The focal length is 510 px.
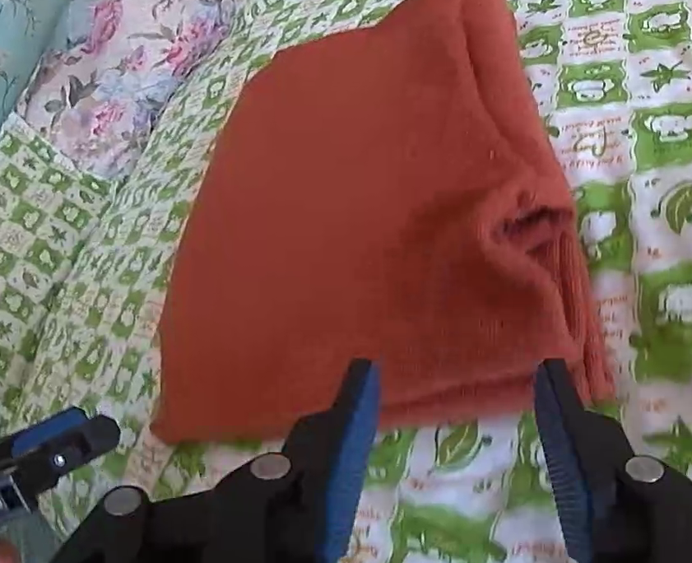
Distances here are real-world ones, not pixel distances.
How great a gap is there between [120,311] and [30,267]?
0.243m

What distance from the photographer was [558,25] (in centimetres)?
27.8

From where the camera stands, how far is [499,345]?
5.91 inches

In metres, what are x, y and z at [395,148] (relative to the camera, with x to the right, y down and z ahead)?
(0.023, -0.064, 0.239)

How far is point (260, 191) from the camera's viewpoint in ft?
0.974

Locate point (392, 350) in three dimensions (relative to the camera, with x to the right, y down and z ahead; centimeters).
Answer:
(1.6, 2.4, 17.7)

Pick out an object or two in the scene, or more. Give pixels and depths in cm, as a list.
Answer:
- floral pillow (129, 54): 65.6 cm
- garment (369, 228): 21.9 cm

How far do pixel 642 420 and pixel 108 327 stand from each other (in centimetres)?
43.0

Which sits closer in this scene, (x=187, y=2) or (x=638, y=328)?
(x=638, y=328)

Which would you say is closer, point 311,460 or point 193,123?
point 311,460

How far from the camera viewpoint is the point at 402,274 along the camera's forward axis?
0.630 feet

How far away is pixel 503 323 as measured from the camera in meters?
0.150

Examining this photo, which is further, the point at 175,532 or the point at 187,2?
the point at 187,2

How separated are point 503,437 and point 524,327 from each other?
0.050 metres

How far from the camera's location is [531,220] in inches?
6.74

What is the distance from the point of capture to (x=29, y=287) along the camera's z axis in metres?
0.551

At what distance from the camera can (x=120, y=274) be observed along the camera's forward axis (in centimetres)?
47.2

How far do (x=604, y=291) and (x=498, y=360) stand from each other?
0.065 m
